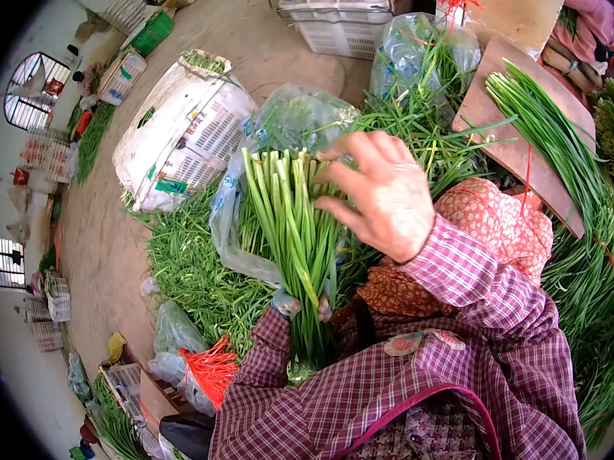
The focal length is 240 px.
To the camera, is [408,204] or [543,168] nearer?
[408,204]

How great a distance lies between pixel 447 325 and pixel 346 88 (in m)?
0.920

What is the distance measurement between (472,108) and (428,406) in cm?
51.1

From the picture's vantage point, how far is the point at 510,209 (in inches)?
12.75

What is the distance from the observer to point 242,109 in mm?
799

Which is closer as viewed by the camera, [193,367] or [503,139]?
[503,139]

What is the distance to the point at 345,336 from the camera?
17.01 inches

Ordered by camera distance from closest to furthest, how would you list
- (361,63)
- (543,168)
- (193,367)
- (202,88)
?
(543,168) → (202,88) → (193,367) → (361,63)

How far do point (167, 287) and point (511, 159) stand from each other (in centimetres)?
138.1

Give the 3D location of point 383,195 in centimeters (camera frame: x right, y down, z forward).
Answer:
(6.2, -2.9, 18.4)

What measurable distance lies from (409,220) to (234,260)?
608 mm

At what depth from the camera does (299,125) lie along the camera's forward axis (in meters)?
0.568

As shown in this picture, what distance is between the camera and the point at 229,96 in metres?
0.722

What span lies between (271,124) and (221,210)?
11.83 inches

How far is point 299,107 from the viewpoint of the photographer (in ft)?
1.962

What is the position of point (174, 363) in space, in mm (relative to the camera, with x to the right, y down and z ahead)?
(-593, 581, 789)

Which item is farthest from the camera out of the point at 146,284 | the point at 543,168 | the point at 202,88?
the point at 146,284

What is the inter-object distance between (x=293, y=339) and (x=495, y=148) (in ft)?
1.735

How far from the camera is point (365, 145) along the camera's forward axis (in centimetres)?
18.9

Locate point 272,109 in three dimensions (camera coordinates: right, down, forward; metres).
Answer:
(-0.101, -0.331, 0.588)

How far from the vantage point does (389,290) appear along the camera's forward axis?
0.414 metres

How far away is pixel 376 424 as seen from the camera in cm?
14.4

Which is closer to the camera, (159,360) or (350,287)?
(350,287)
